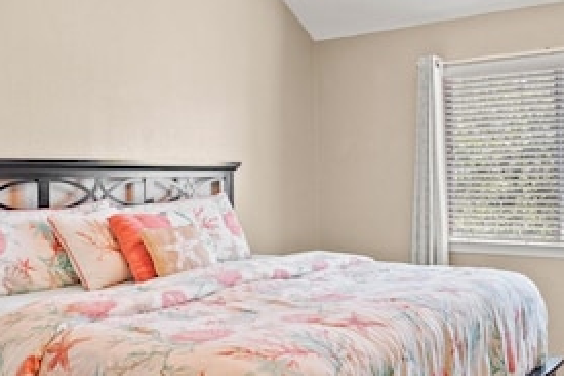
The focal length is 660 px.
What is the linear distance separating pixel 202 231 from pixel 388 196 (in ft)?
5.94

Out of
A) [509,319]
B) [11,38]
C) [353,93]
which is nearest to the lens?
[509,319]

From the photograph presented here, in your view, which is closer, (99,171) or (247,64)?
(99,171)

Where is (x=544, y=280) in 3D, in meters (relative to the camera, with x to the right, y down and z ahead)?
(1.72, 0.60, 4.17)

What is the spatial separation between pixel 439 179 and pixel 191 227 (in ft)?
6.29

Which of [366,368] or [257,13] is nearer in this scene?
[366,368]

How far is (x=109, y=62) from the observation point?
386cm

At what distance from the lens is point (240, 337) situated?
6.16ft

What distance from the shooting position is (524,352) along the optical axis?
272 centimetres

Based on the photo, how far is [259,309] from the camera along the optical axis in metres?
2.34

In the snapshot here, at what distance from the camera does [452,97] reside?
4.61m

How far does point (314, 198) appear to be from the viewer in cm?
527

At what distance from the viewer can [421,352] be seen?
2.07 m

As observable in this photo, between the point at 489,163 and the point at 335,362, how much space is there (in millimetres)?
3067

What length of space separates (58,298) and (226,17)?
2.66 m

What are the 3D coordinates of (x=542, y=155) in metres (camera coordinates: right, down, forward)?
(1.72, -0.21, 4.22)

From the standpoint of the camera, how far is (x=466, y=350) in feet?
7.56

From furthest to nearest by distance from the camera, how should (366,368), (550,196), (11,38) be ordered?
(550,196), (11,38), (366,368)

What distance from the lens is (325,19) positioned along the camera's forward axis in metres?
5.01

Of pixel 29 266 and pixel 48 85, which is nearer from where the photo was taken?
pixel 29 266

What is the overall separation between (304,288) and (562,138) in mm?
2325

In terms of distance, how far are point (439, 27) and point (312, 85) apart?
1.15m

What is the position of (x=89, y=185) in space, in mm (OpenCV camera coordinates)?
(-1040, -7, 3666)
